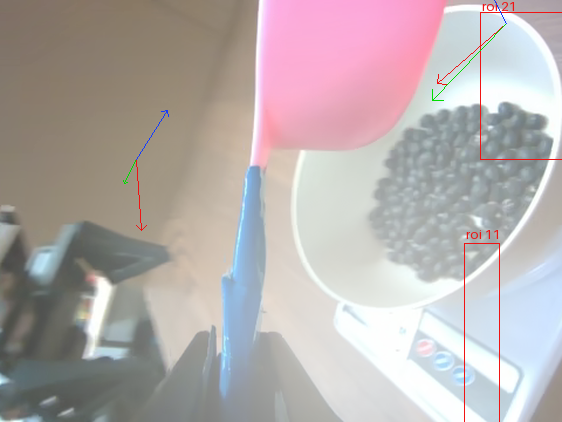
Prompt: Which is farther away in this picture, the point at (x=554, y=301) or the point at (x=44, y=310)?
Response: The point at (x=44, y=310), by depth.

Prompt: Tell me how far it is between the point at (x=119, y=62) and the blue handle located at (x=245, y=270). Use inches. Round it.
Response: 35 in or so.

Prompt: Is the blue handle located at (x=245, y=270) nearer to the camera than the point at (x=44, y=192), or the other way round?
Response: the blue handle located at (x=245, y=270)

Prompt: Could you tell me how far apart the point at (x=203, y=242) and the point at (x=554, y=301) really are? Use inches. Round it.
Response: They're about 23 in apart.

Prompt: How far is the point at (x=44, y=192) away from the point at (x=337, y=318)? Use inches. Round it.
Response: 31 in

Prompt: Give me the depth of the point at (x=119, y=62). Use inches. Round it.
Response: Roughly 32 in.

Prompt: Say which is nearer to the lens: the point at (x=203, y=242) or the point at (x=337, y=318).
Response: The point at (x=337, y=318), by the look of it.

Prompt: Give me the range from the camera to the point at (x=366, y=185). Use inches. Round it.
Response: Roughly 12 in from the viewpoint.

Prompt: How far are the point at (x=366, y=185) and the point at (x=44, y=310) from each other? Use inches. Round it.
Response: The distance is about 10 in.

